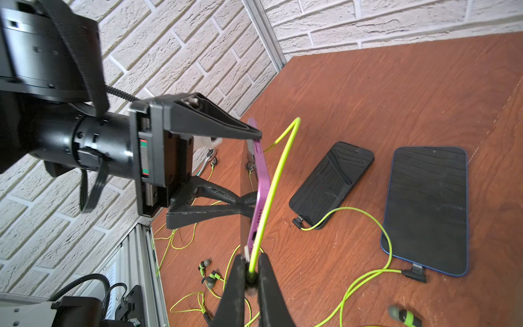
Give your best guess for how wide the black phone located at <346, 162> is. About 6.7 centimeters.
